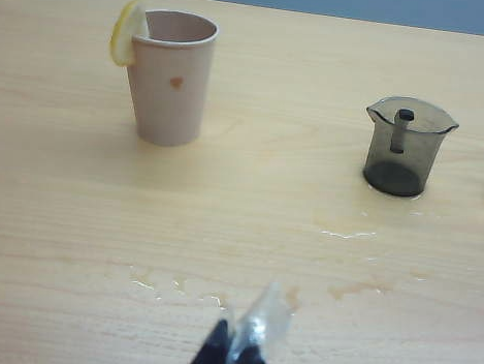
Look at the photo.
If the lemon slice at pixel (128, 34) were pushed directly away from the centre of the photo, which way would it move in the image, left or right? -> left
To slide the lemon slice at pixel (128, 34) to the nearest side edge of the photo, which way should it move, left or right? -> left
